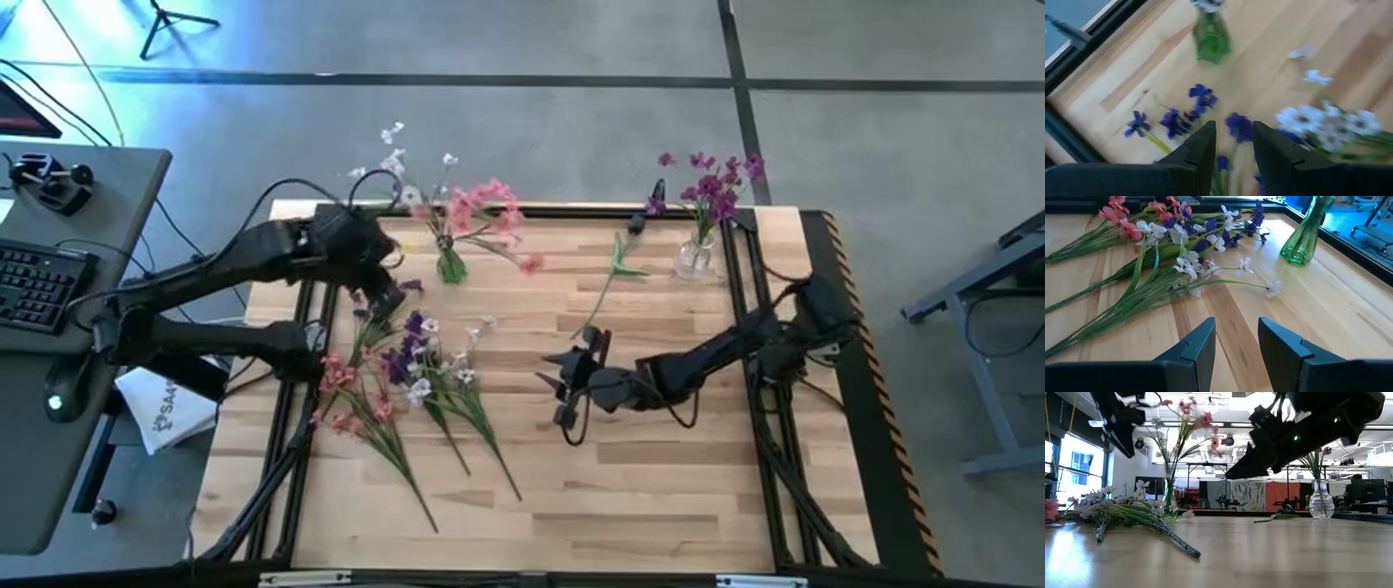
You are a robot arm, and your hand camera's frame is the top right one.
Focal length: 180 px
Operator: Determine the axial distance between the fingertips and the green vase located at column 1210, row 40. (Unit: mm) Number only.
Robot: 192
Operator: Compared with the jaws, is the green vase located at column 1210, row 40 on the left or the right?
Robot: left
